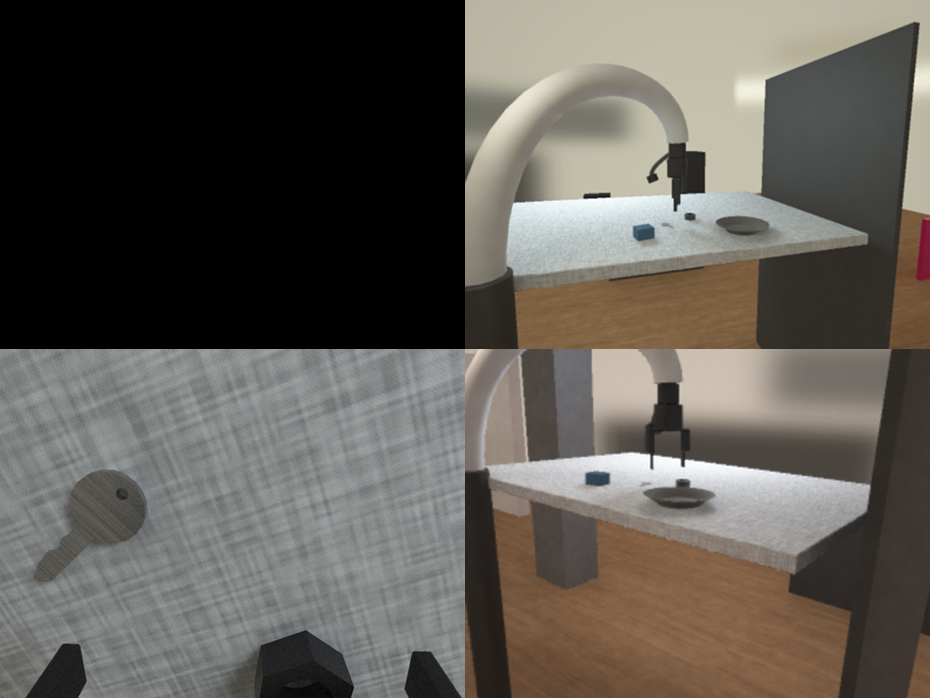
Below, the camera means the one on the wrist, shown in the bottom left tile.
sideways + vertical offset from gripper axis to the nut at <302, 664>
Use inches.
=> Approximately 0.8 in to the right and 0.8 in down.
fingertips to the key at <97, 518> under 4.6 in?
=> Yes.
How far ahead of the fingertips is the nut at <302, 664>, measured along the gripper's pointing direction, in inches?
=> 1.0 in.
